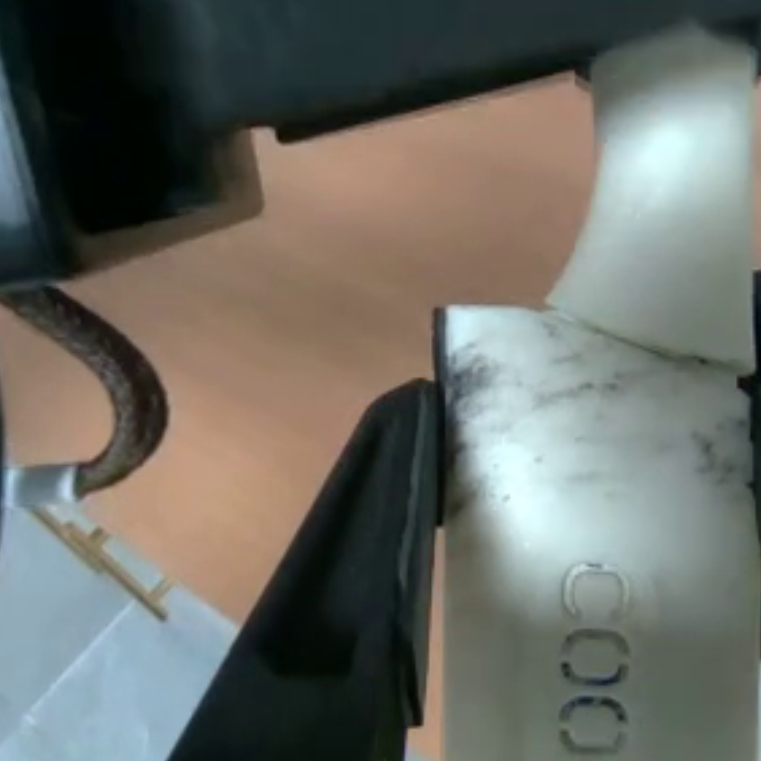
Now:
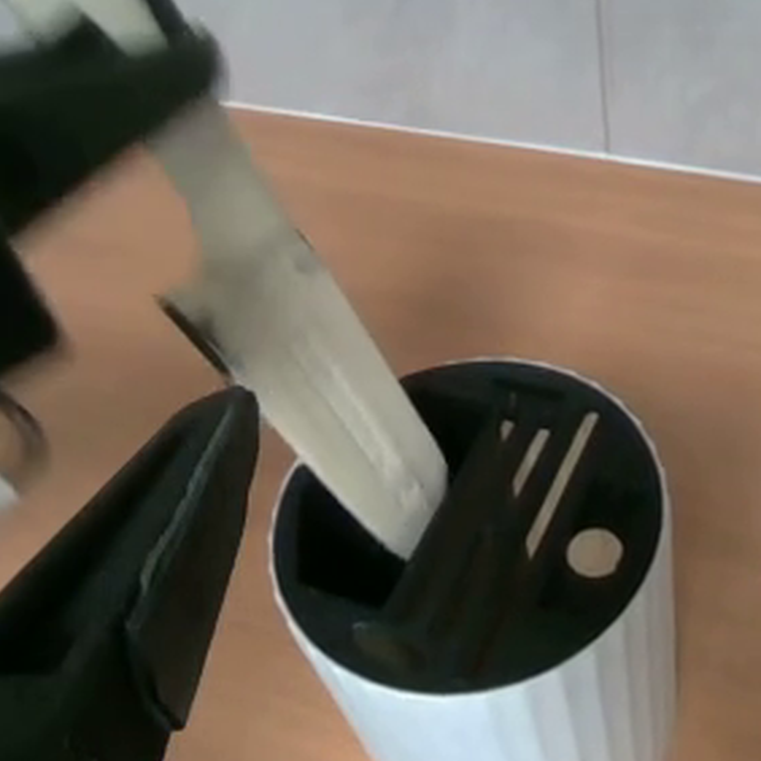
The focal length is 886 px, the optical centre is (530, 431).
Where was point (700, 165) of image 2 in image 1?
out of view
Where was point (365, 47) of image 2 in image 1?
out of view
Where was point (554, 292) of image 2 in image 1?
out of view
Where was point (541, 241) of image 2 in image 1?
out of view
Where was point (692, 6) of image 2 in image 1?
out of view
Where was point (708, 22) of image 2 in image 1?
out of view
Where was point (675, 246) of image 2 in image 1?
out of view
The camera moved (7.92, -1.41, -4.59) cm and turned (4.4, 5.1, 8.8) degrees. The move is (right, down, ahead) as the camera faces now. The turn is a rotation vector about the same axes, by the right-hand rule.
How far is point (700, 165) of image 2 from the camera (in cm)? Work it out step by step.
Match in image 1: out of view, so can't triangulate
Depth by eye ≈ 70.8 cm
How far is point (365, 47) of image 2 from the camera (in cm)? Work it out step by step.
Match in image 1: out of view, so can't triangulate
Depth by eye ≈ 74.9 cm
